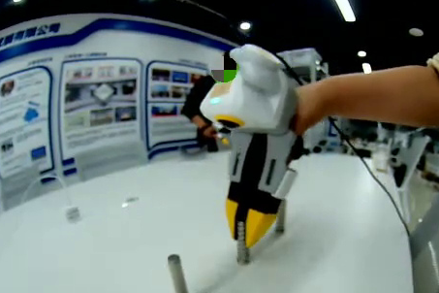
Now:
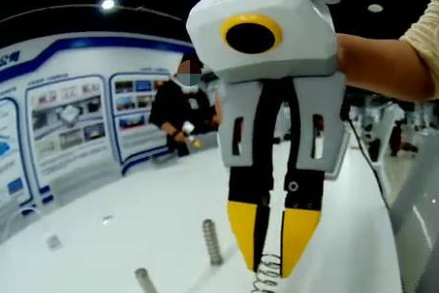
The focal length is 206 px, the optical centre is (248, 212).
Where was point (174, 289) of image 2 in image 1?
[199, 279]
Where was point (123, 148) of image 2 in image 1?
[152, 135]
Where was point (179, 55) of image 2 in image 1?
[220, 53]
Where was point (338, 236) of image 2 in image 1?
[360, 253]
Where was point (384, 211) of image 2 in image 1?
[404, 235]
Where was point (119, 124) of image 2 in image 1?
[151, 111]
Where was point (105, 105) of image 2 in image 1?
[139, 89]
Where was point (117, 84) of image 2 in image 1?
[154, 72]
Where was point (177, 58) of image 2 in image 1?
[218, 55]
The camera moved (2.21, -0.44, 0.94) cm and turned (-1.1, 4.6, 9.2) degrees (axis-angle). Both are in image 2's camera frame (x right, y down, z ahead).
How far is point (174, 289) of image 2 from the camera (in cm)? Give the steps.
Match in image 1: (199, 279)
Lens distortion: too large to triangulate
Depth ~ 21.0 cm
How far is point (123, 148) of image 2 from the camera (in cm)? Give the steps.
Match in image 1: (152, 135)
Lens distortion: too large to triangulate
Depth ~ 191.6 cm
